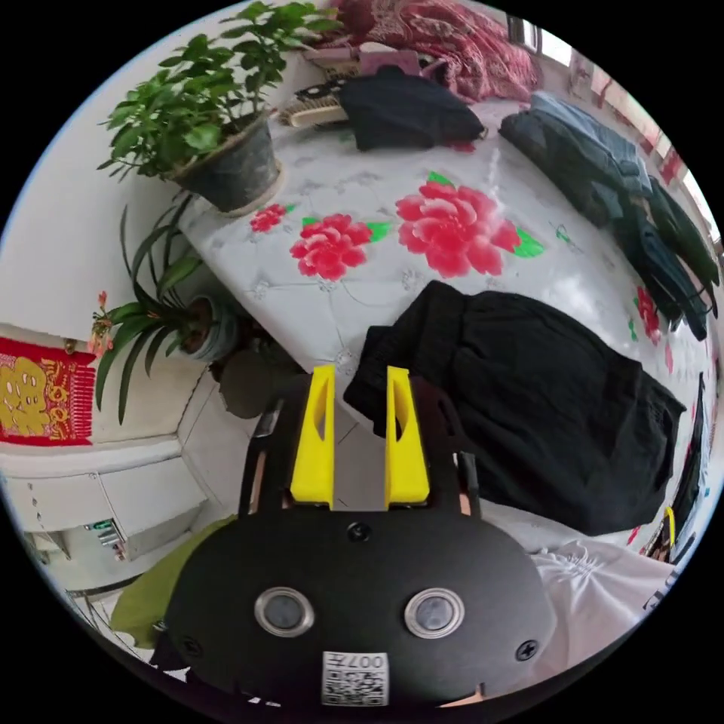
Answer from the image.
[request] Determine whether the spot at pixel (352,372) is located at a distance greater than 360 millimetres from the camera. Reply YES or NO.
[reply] NO
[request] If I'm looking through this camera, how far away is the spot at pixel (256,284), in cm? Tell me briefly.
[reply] The spot at pixel (256,284) sits 32.3 centimetres from the camera.
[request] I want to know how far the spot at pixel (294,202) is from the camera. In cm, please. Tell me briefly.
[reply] The z-distance from the camera to the spot at pixel (294,202) is 33.2 centimetres.
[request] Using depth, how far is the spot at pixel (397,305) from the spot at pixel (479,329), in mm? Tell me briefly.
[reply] The spot at pixel (397,305) and the spot at pixel (479,329) are 115 millimetres apart.
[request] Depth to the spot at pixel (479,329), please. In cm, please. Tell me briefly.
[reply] The camera is separated from the spot at pixel (479,329) by 23.1 centimetres.
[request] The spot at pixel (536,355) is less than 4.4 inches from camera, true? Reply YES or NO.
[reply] NO
